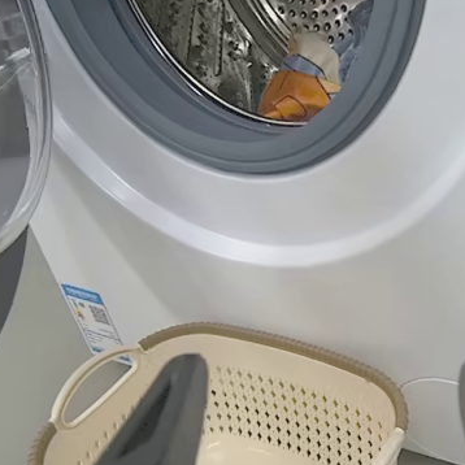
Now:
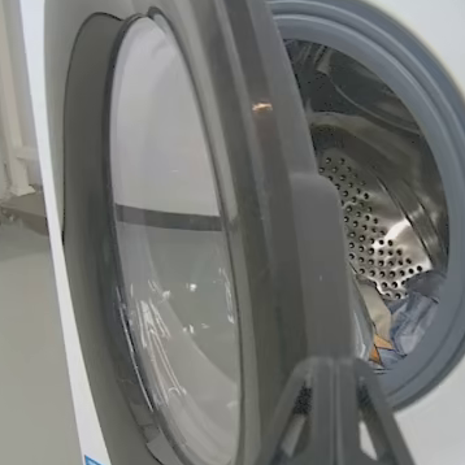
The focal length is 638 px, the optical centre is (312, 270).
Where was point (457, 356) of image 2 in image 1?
[405, 52]
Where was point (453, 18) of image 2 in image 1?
out of view
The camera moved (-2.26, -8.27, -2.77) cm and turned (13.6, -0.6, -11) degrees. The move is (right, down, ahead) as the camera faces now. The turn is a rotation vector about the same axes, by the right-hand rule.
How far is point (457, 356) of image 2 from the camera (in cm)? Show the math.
Match in image 1: (405, 52)
Lens distortion: small
With the camera's turn undone = (405, 52) rotated by (-13.6, 0.6, 11) degrees = (431, 231)
Disparity in y = 231 - 356 = -125 px
Pixels from centre = 231 - 270 = -39 px
Depth = (focal length * move down - pixels from centre * move ahead) / disparity = (638 * (-8.27) - (-39) * (-2.77)) / (-125) = (-5276.26 - 108.03) / (-125) = -5384.29 / (-125) = 43.1 cm
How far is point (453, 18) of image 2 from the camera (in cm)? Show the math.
Match in image 1: out of view, so can't triangulate
Estimated depth: about 35.9 cm
